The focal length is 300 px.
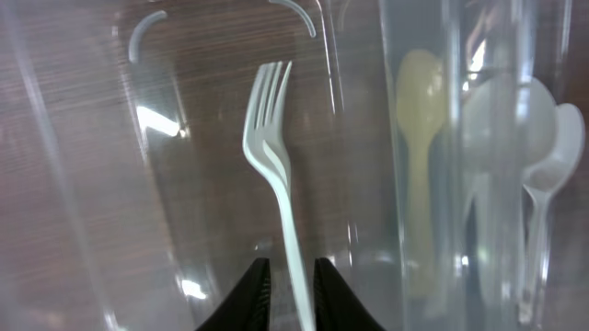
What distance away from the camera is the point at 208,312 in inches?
7.87

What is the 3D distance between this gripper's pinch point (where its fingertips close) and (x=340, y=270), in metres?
0.12

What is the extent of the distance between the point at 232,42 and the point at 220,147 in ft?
0.20

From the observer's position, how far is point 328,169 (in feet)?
0.62

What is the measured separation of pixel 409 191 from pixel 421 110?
5.3 centimetres

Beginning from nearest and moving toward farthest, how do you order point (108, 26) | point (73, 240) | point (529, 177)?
point (108, 26) → point (73, 240) → point (529, 177)

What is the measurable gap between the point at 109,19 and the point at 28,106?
64 millimetres

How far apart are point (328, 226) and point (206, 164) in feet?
0.29

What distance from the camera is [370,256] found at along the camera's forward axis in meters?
0.21

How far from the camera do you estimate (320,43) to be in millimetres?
170

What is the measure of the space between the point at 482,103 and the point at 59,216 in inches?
10.67

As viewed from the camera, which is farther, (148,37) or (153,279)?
(153,279)

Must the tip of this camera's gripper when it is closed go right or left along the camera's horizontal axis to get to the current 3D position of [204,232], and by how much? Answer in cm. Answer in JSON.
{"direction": "left", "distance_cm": 5.6}

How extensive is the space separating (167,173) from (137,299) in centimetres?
8.7

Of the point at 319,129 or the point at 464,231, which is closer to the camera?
the point at 319,129

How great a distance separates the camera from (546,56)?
0.635ft

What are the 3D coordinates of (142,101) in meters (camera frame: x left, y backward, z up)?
(0.085, -0.166, 0.036)

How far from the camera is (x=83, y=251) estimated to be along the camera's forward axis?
0.18m

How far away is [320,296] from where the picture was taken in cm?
7.3

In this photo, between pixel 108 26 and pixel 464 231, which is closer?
pixel 108 26

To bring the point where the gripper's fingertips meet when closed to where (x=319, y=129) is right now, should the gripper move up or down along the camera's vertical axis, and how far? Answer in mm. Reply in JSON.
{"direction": "up", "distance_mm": 56}

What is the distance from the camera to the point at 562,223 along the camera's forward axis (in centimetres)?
22.5

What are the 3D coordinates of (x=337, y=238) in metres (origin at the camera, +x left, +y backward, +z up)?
(-0.028, -0.200, -0.048)

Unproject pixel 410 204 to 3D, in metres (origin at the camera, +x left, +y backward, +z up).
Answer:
(-0.078, -0.201, -0.026)

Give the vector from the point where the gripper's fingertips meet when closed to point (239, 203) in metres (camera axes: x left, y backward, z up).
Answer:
(0.033, -0.091, 0.010)

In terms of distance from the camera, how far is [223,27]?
16.2 centimetres

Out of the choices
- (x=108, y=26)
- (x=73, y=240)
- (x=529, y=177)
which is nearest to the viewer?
(x=108, y=26)
